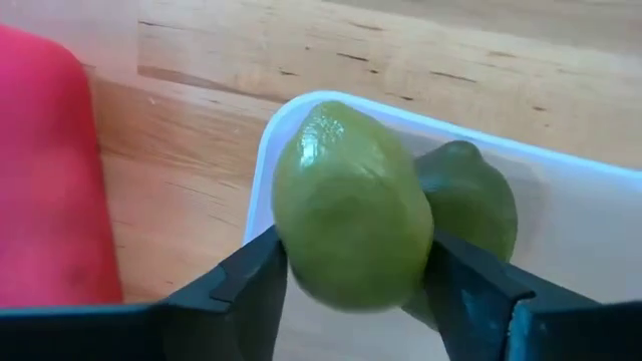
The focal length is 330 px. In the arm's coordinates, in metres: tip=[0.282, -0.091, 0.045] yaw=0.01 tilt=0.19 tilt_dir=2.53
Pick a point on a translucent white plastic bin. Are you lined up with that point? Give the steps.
Translucent white plastic bin: at (592, 237)
Where the gripper would land: (359, 236)
Gap right in the image ≈ 0.107 m
Gap up in the image ≈ -0.017 m
Image right, in the arm's axes = (cos(yaw), sin(yaw)) = (cos(0.01), sin(0.01)) = (1.000, 0.010)
Image up, in the arm's axes = (-sin(yaw), cos(yaw)) = (-0.010, 1.000)
Move = gap right × image right + gap up × image up = 0.107 × (1.000, 0.010) + (-0.017) × (-0.010, 1.000) = (0.107, -0.016) m
New position = tip + move = (0.282, -0.091) + (0.107, -0.016) = (0.389, -0.107) m
Length of the move = √(0.107² + (-0.016)²) = 0.108 m
Lined up (within 0.02 m)? 0.108 ≥ 0.02, so no
